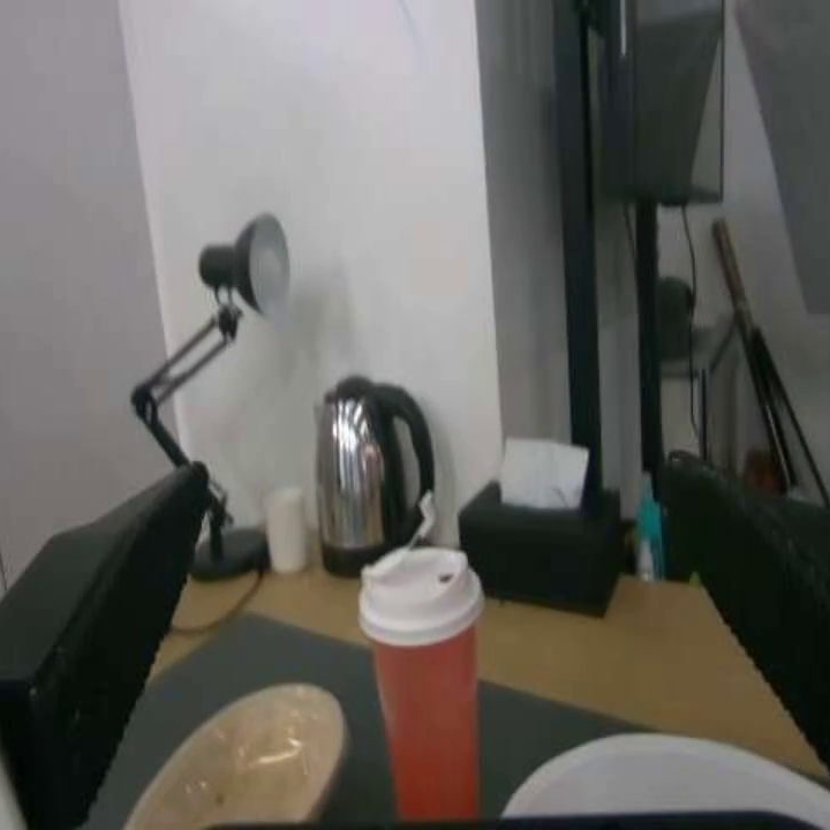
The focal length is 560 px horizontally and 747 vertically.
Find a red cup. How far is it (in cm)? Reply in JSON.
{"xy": [424, 694], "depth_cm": 37.3}
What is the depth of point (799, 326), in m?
2.574
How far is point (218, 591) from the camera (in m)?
0.931
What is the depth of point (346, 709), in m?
0.625
